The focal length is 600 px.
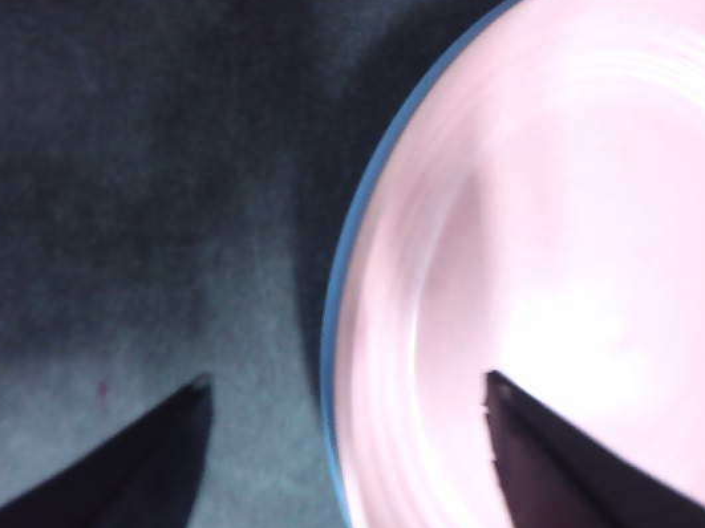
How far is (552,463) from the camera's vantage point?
0.292 feet

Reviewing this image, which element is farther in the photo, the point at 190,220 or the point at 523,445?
the point at 190,220

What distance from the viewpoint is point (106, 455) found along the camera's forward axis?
0.091 m

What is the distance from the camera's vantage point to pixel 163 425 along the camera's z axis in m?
0.100

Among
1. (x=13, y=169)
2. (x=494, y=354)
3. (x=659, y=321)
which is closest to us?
(x=13, y=169)

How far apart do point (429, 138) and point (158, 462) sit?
0.302ft

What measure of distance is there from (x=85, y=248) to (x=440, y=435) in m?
0.100

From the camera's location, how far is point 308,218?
151 millimetres

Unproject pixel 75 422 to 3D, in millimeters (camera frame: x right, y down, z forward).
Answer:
(-62, 35, 135)

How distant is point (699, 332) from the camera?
0.652 ft

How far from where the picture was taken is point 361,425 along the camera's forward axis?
139 mm

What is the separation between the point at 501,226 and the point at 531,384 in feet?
0.154

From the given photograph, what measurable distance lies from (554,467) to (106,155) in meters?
0.108

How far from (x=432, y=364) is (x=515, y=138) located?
6.6 centimetres

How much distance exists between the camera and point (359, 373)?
0.138m

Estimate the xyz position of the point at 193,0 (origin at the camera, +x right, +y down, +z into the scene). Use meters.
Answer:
(-0.036, -0.060, 0.137)

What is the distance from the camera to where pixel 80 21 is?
0.129m

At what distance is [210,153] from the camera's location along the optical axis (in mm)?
141

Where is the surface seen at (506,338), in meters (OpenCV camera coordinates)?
(0.043, 0.021, 0.171)

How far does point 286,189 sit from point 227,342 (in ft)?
0.132

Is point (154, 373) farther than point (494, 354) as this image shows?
No

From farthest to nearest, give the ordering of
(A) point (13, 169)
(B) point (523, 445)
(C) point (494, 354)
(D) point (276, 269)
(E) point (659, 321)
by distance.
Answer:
(E) point (659, 321) > (C) point (494, 354) > (D) point (276, 269) > (A) point (13, 169) > (B) point (523, 445)

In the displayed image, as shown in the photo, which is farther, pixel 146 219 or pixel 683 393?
pixel 683 393
